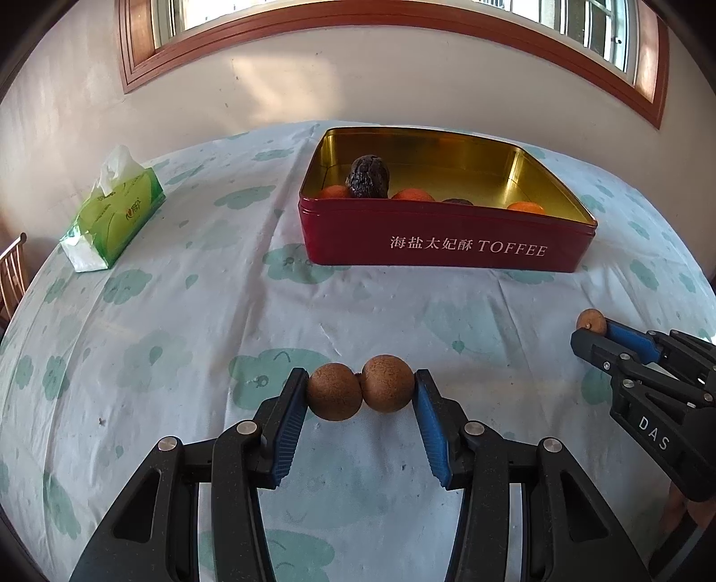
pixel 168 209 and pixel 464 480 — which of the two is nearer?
pixel 464 480

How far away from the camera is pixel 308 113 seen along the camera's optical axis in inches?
19.91

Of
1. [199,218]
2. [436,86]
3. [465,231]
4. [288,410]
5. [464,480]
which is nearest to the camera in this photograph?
[464,480]

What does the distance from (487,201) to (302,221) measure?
7.78 inches

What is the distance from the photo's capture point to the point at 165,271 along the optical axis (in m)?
0.192

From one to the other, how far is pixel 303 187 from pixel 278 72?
0.519 m

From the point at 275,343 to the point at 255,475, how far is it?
0.096m

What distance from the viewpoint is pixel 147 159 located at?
1.820 ft

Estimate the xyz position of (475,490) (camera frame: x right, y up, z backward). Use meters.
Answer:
(0.027, -0.043, -0.049)

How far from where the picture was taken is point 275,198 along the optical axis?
253 millimetres

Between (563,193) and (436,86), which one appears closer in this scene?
(563,193)

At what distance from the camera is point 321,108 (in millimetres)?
497

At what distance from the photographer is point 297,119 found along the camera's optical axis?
0.518 m

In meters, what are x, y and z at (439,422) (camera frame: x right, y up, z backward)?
(0.025, -0.037, -0.077)

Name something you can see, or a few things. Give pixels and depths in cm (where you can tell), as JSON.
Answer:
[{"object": "red toffee tin", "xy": [448, 244], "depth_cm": 17.4}, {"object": "pale tablecloth", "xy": [179, 314], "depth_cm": 16.4}, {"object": "green tissue pack", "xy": [114, 213]}]

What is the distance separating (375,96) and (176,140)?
0.535 meters

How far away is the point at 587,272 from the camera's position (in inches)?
7.41

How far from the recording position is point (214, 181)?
297 mm
